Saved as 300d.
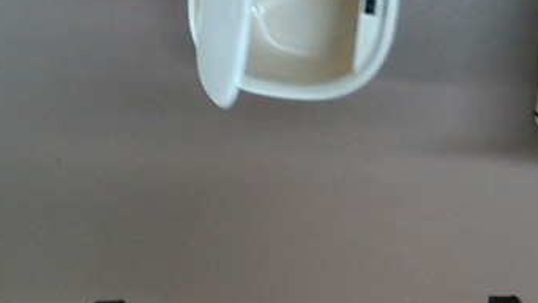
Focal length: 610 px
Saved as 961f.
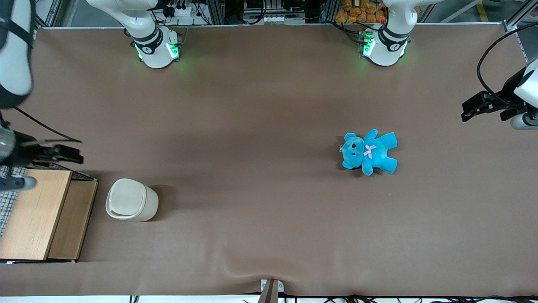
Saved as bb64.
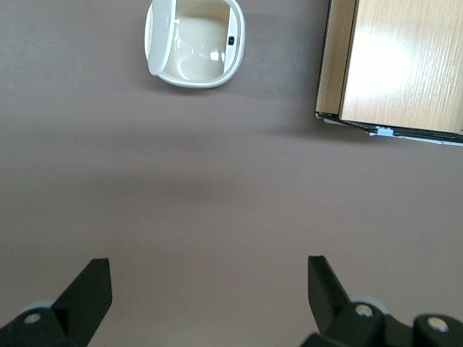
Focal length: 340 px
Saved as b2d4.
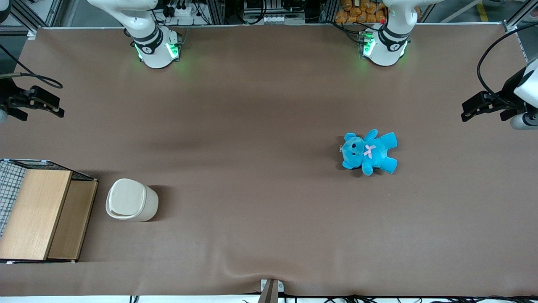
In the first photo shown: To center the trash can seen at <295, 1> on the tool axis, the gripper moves 0.04 m left and 0.08 m up.
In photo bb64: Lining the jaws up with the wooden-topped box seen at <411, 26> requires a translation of 0.23 m right and 0.16 m up.
